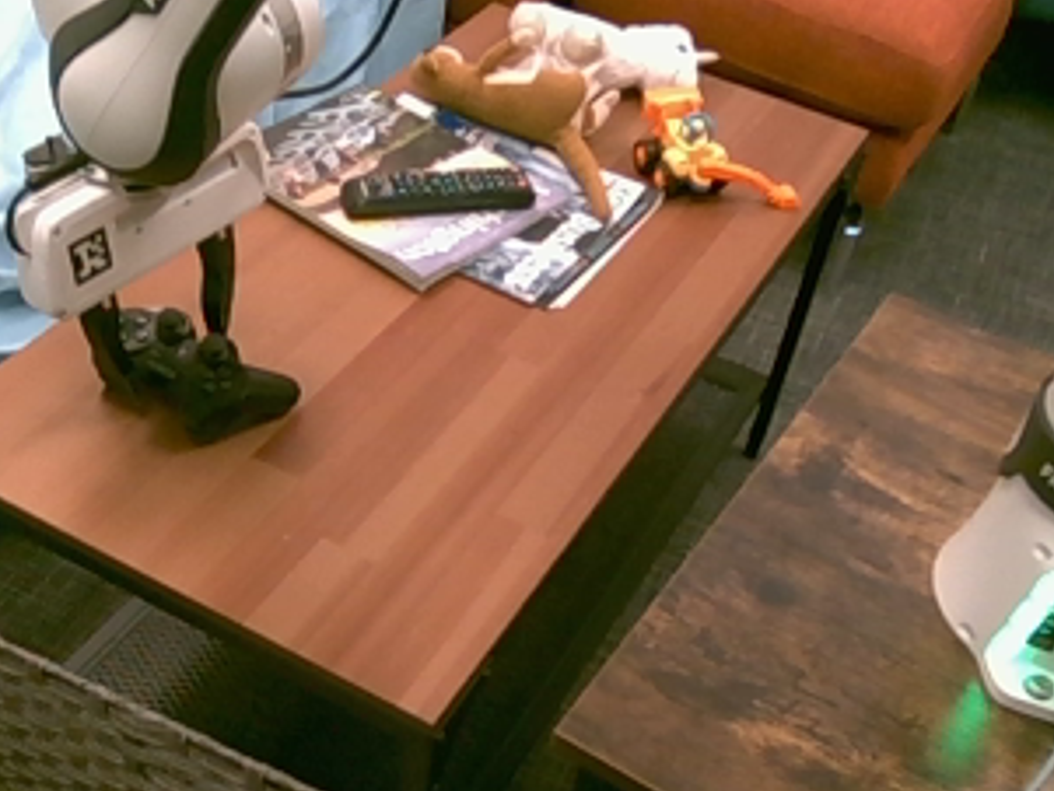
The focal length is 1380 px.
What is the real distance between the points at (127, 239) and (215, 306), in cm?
12.2
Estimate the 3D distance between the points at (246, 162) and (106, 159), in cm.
23.1
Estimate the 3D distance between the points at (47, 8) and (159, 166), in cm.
14.9
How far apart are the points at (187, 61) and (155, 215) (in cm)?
23.1
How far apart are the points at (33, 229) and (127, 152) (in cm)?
15.4
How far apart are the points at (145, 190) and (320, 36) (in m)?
0.159
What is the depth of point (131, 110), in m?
0.713
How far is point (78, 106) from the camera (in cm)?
72.4
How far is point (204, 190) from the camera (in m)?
0.941
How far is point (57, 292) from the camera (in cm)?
88.0
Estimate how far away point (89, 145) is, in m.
0.739
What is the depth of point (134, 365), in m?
0.973
